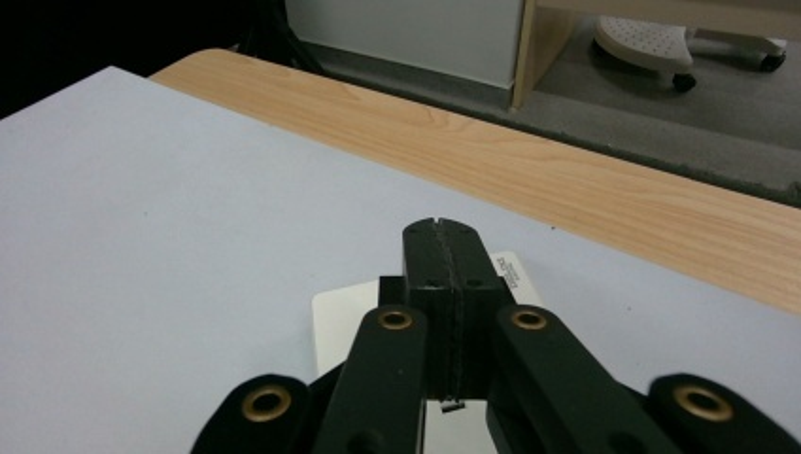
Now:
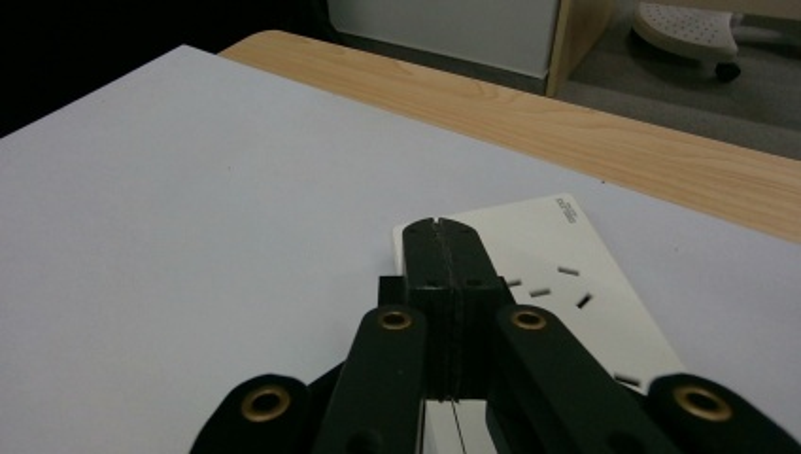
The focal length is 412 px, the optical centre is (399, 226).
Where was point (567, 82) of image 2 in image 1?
[532, 92]
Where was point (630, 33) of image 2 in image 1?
[592, 43]
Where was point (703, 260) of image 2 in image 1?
[657, 320]
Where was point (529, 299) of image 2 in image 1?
hidden
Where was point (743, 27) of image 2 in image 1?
[697, 39]
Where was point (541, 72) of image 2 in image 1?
[506, 83]
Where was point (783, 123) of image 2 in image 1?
[736, 133]
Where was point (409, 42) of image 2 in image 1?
[375, 52]
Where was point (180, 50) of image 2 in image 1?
[106, 72]
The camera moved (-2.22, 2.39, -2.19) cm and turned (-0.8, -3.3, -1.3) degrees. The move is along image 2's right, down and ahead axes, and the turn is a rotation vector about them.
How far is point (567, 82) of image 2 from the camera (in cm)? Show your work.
Match in image 1: (532, 92)
Lens distortion: small
Without the rotation = (532, 92) rotated by (0.8, 3.3, 1.3) degrees = (563, 86)
Parallax in x = 563 − 567 = -4 px, too small to triangulate
Estimated depth ≈ 142.4 cm
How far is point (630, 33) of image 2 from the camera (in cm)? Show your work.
Match in image 1: (592, 43)
Lens distortion: small
Without the rotation = (592, 43) rotated by (0.8, 3.3, 1.3) degrees = (628, 35)
Parallax in x = 628 − 630 = -2 px, too small to triangulate
Estimated depth ≈ 160.6 cm
